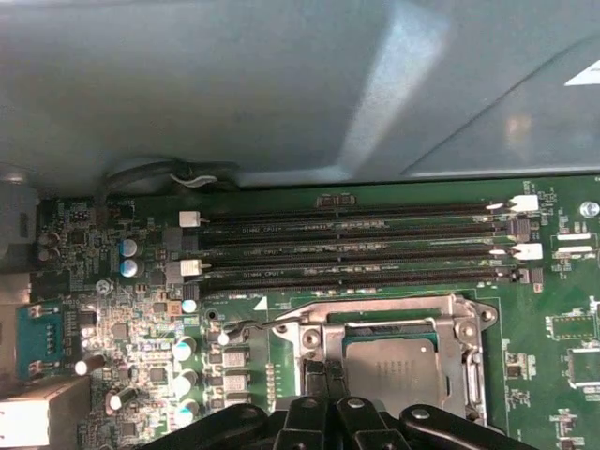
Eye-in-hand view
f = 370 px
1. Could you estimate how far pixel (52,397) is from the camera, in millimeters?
145 mm
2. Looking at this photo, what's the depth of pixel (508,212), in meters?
0.161 m
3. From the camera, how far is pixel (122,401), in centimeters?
16.0 cm
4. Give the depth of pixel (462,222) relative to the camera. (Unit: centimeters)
16.9 cm
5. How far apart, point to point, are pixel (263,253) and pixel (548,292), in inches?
5.3 in
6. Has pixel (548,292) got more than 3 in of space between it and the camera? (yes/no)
Yes
